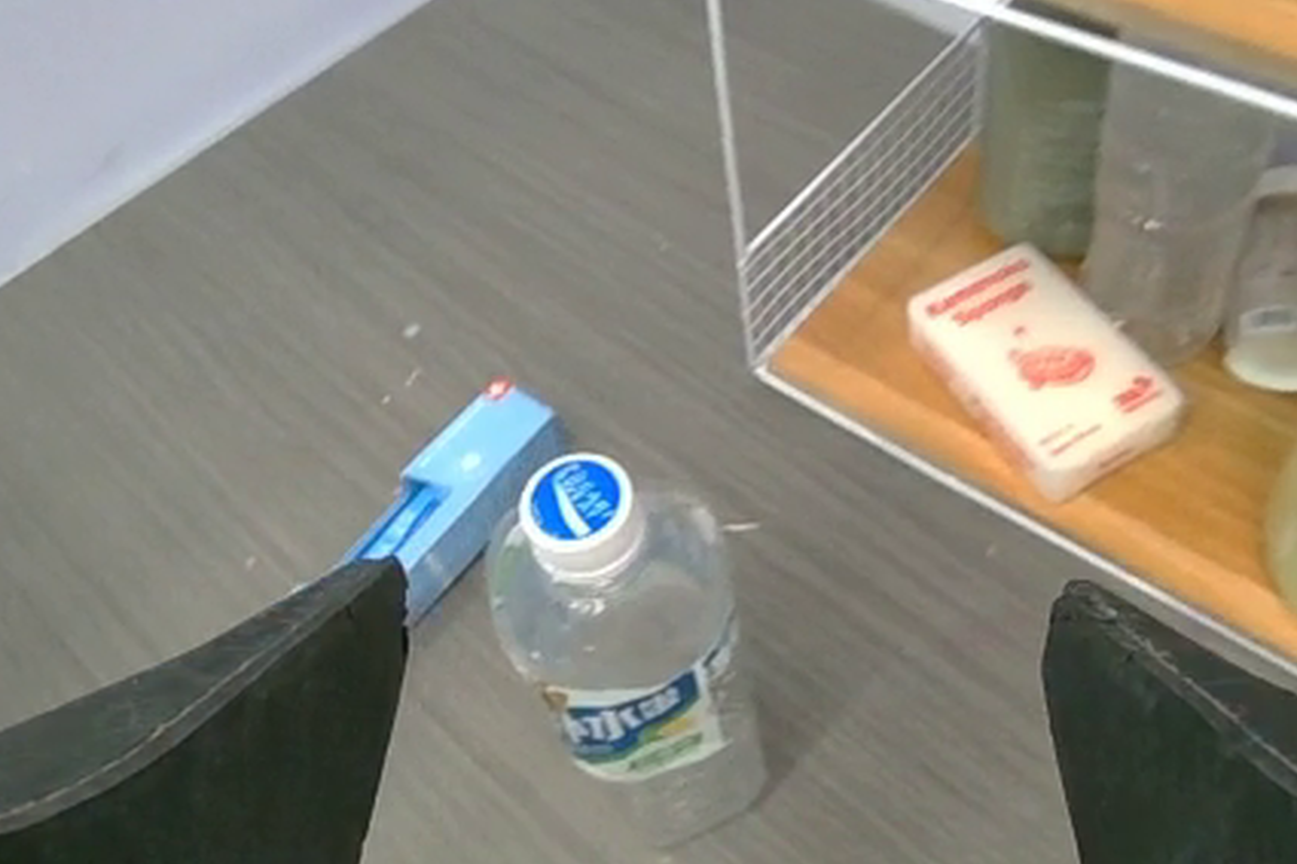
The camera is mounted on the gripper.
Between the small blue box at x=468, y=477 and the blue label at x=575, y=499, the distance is 22.3 centimeters.
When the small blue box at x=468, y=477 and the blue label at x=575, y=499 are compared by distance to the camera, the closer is the blue label.
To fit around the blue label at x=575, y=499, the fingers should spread 2.3 centimeters.
